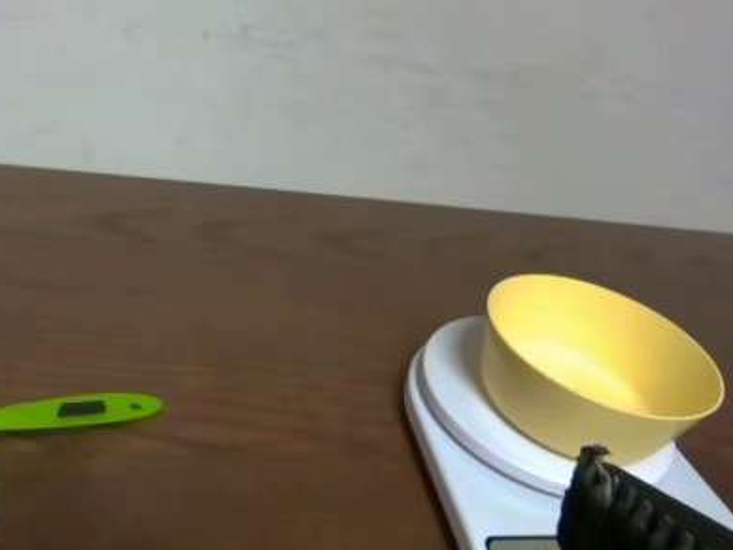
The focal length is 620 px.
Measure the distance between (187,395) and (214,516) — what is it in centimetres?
8.1

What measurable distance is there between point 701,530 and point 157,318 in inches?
13.99

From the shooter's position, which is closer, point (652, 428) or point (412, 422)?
point (652, 428)

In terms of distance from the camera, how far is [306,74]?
0.564 meters

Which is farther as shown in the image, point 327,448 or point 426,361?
point 426,361

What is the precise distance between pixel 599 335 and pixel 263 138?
0.352 meters

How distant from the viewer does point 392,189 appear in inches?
25.57

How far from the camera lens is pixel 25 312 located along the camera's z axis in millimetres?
357

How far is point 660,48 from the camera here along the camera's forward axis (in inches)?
25.61

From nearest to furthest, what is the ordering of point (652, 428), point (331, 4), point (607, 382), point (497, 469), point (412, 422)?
point (652, 428), point (497, 469), point (412, 422), point (607, 382), point (331, 4)

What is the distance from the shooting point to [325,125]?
1.948 feet

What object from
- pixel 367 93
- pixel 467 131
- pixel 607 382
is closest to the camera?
pixel 607 382

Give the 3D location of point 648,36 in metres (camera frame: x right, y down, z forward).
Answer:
(0.272, -0.233, 0.640)

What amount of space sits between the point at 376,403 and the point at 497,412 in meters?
0.074

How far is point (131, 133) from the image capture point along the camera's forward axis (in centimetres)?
54.4

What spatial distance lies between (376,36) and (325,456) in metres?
0.395

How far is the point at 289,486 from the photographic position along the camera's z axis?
0.299 meters

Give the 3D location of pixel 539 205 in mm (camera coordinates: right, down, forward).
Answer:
(187, -77, 711)

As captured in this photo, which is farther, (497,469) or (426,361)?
(426,361)

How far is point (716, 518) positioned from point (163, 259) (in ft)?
1.221

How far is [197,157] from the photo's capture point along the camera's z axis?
1.885ft

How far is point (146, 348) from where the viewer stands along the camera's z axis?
35.7 cm

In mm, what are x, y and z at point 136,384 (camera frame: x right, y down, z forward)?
(-129, 61, 330)
